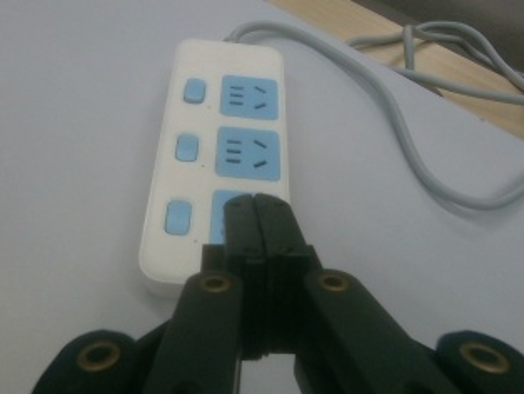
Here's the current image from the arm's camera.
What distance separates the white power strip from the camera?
Around 20.2 cm.
